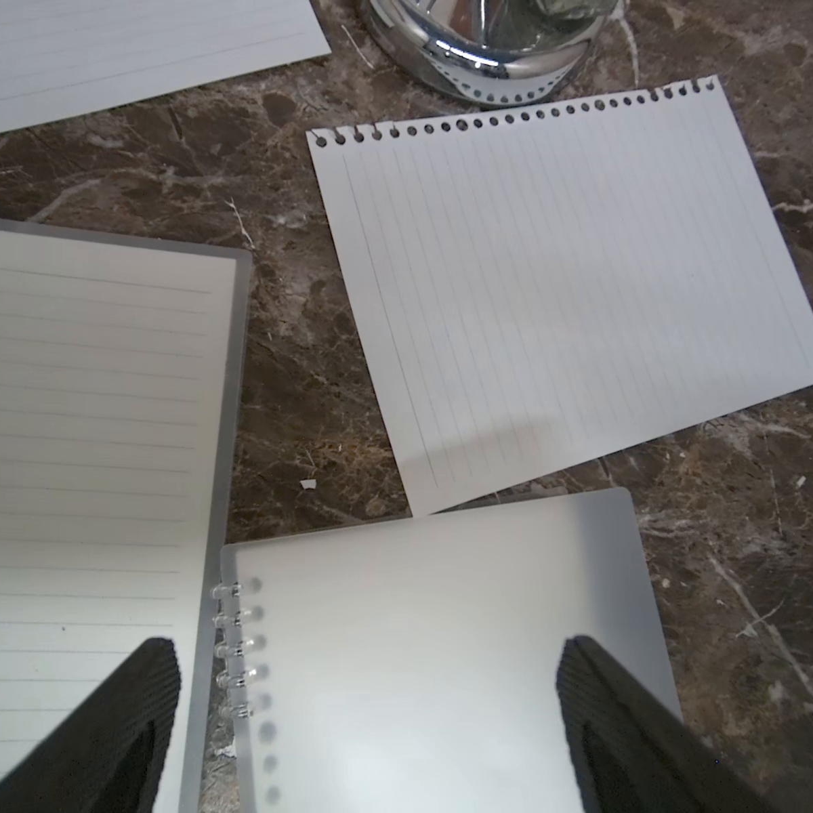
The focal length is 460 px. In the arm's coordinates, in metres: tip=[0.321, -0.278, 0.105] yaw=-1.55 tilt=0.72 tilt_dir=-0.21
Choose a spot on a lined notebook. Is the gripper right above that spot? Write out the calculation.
Lined notebook: at (28, 63)
Spot straight below the gripper: (322, 595)
Gap right in the image ≈ -0.136 m
Gap up in the image ≈ 0.216 m
Image right, in the arm's axes = (cos(yaw), sin(yaw)) = (cos(-1.55), sin(-1.55)) = (0.021, -1.000)
Image up, in the arm's axes = (-sin(yaw), cos(yaw)) = (1.000, 0.021)
Move = gap right · image right + gap up · image up = -0.136 · (0.021, -1.000) + 0.216 · (1.000, 0.021) = (0.213, 0.141) m
Goal = tip + move = (0.321, -0.278) + (0.213, 0.141) = (0.534, -0.137) m
Distance to move = √(0.213² + 0.141²) = 0.255 m
Lined up (within 0.02 m)? 0.255 ≥ 0.02, so no
